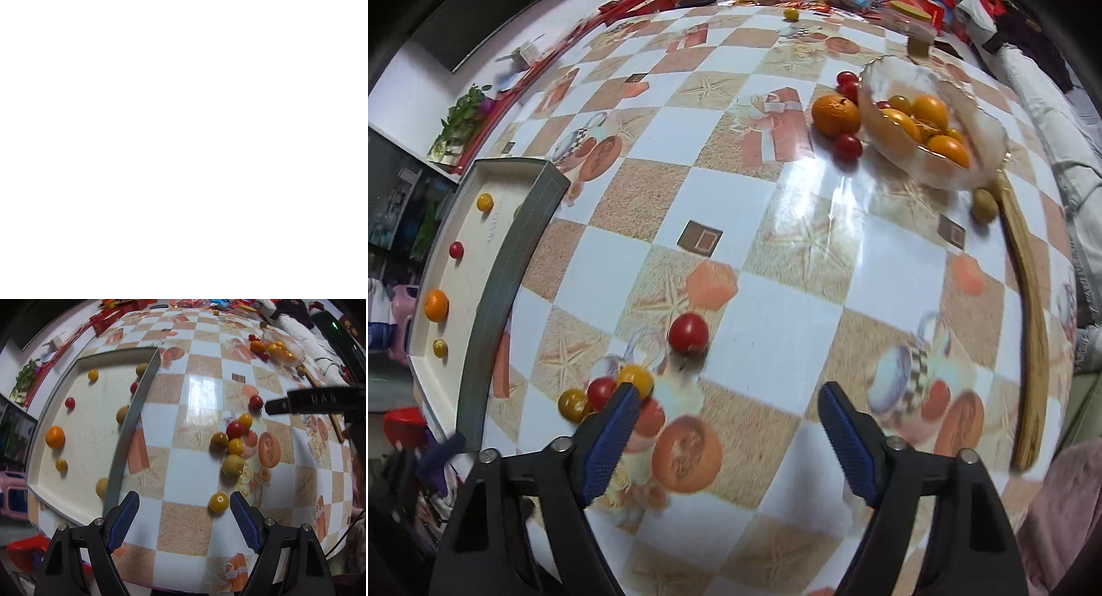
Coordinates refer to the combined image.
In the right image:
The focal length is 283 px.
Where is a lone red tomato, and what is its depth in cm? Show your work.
Pixel: (688, 333)
Opposite edges: (682, 354), (696, 314)
Apparent size = sqrt((696 - 682)^2 + (354 - 314)^2) = 42 px
Real size ≈ 2.3 cm
Distance = focal length * real size / apparent size = 283 * 2.3 / 42 = 15.5 cm
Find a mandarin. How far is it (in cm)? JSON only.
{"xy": [835, 115], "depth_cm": 14.8}
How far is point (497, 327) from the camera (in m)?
0.186
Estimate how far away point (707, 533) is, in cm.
14.0
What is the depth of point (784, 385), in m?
0.150
